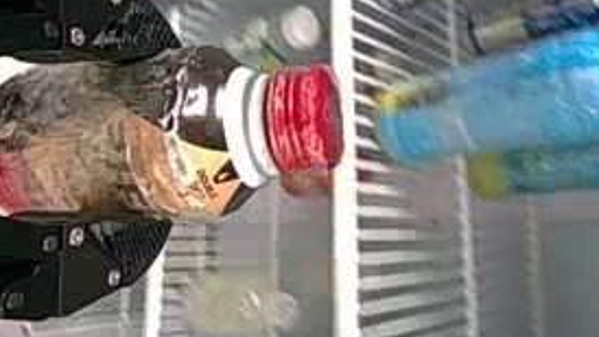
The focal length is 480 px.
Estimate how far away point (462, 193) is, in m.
0.450
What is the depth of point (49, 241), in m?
0.123
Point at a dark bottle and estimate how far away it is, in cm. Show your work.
Location: (73, 136)
Endpoints: (150, 58), (167, 216)
Size in pixels = √((167 - 150)² + (216 - 58)²) = 159 px
Actual size ≈ 5.3 cm
Depth = focal length · actual size / size in pixels = 480 · 5.3 / 159 = 16.0 cm
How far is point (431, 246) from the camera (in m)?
0.418
